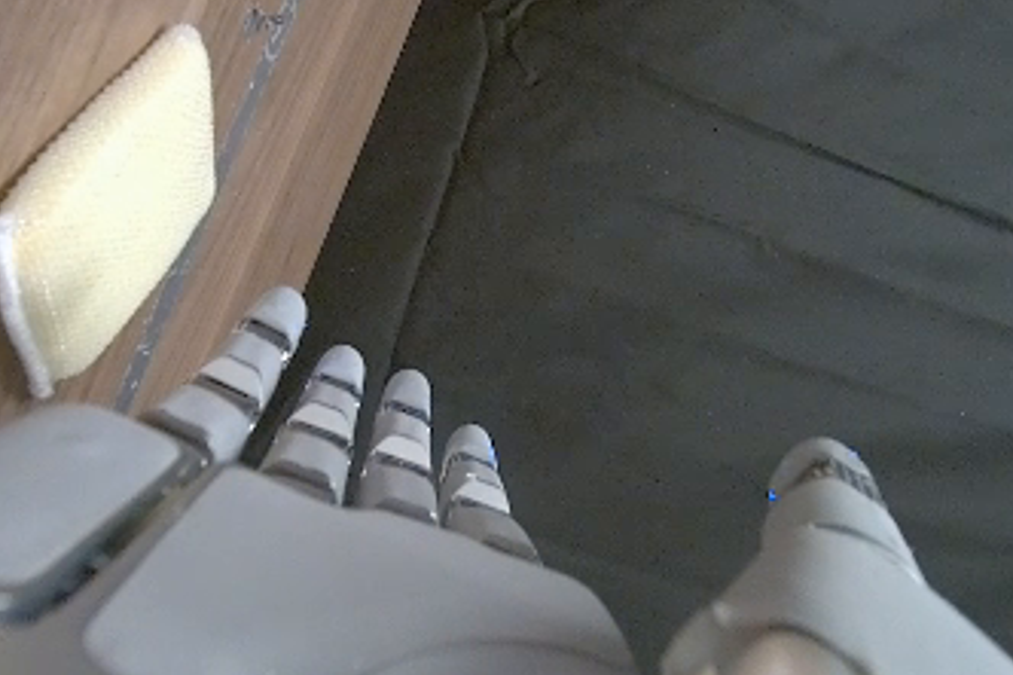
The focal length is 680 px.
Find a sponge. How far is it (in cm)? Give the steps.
Position in the image: (90, 230)
Edges: (10, 327), (209, 84)
Apparent span = √((209 − 10)² + (327 − 84)²) = 314 px
Actual span ≈ 10.1 cm
Distance = focal length × actual span / apparent span = 680 × 10.1 / 314 = 21.9 cm
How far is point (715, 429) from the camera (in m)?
0.598
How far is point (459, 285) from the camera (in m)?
0.584
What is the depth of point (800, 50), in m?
0.610
